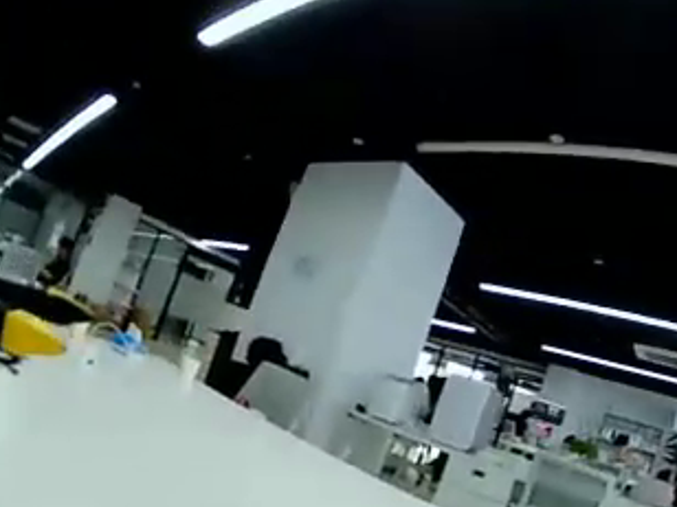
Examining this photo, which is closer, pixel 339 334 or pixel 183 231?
pixel 339 334

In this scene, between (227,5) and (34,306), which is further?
(227,5)

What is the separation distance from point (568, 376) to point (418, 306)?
2132 mm

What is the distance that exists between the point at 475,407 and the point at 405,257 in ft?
4.61

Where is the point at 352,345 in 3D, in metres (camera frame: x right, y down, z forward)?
(0.097, 0.632, 3.142)

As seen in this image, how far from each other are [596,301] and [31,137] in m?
6.93

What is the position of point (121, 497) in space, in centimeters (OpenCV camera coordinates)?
(-29.3, 30.1, 49.5)

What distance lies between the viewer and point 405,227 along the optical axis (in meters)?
3.50

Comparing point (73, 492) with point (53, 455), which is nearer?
point (73, 492)

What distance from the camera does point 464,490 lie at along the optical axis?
2.14 meters

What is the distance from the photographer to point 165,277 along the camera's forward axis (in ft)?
17.27

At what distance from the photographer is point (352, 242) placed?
11.155 ft

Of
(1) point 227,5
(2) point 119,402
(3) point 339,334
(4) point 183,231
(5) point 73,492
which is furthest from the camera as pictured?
(4) point 183,231

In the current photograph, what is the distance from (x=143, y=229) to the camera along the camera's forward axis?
17.886 feet

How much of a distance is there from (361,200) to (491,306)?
7.291ft

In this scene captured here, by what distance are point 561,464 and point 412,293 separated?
1916 mm

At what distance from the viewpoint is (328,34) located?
268.4 cm

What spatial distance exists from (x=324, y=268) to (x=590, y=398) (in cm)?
316.4

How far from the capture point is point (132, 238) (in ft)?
17.77

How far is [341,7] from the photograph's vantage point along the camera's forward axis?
95.93 inches

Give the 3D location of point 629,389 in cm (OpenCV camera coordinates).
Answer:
(311.8, 137.4, 410.5)

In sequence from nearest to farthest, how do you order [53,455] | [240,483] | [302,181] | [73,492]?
[73,492] < [53,455] < [240,483] < [302,181]

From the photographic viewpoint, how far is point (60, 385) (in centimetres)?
87.2
